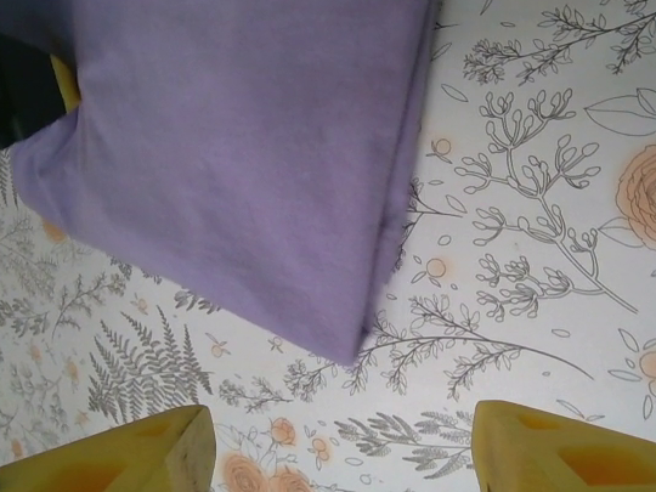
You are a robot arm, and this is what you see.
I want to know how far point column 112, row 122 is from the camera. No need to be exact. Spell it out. Eleven inches
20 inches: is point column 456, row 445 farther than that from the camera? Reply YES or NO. NO
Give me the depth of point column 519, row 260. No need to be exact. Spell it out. Eight inches
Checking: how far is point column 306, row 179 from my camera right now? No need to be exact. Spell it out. Nine inches
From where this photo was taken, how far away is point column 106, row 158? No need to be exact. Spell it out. Twelve inches
